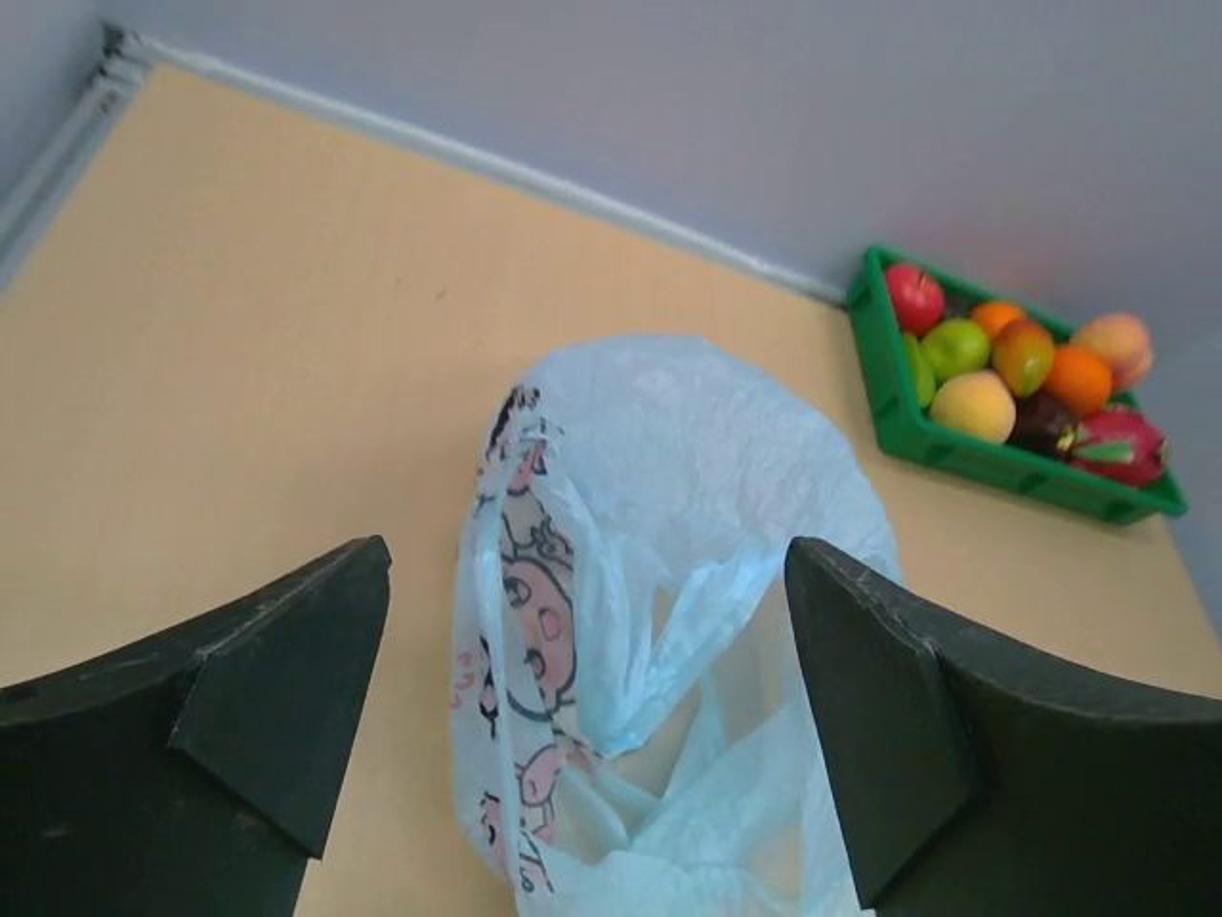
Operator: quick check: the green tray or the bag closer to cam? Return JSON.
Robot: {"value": "bag"}
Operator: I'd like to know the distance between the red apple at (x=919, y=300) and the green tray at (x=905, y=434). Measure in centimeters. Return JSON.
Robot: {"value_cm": 16}
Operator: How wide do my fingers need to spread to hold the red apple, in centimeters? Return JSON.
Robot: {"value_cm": 5}
